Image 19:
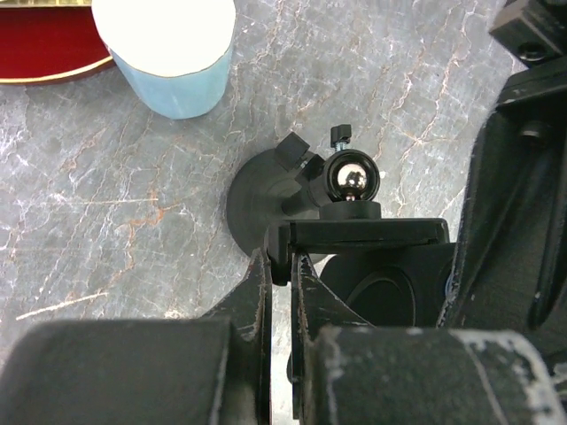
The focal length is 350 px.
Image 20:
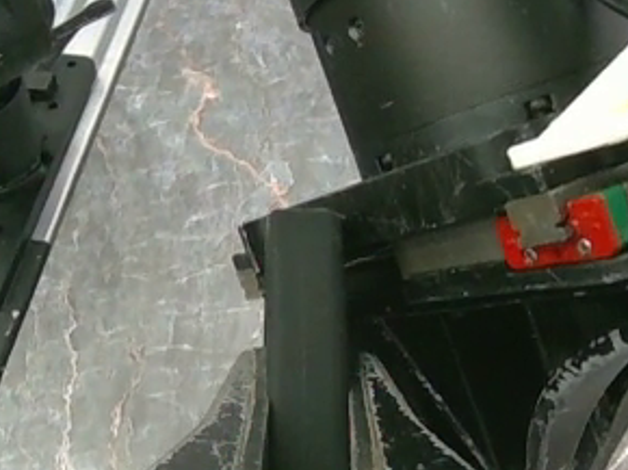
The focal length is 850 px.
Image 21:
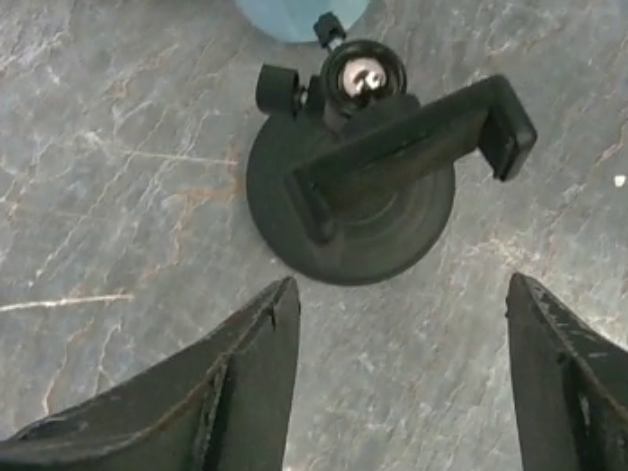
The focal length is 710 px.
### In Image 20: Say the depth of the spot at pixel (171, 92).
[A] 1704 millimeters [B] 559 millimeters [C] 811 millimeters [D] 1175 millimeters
[B]

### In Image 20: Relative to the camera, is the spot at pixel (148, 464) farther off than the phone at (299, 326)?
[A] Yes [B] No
[A]

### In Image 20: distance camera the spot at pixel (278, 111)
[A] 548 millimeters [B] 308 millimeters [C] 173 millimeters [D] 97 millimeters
[A]

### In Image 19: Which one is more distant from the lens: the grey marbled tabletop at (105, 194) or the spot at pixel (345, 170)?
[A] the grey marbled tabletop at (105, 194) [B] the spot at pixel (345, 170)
[A]

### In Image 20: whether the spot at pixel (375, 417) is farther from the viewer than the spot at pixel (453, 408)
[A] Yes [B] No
[B]

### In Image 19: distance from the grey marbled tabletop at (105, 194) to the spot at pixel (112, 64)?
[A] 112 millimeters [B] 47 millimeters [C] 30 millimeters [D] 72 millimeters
[A]

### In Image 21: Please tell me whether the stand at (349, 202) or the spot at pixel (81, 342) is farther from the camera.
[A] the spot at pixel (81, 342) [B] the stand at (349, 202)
[A]

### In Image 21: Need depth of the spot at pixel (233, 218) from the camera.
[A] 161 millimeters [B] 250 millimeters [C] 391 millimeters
[C]

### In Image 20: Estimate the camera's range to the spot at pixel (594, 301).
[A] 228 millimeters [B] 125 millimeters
[B]

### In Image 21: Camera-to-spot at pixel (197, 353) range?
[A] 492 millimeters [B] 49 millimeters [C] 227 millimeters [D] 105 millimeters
[D]

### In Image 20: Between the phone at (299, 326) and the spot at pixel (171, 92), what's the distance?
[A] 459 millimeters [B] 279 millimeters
[A]

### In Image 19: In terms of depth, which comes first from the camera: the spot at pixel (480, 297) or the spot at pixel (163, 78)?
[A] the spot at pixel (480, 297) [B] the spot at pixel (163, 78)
[A]

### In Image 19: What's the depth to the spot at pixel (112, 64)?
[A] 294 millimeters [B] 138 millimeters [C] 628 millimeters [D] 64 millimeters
[A]

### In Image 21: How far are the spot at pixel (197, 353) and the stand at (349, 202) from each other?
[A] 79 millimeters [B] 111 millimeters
[B]

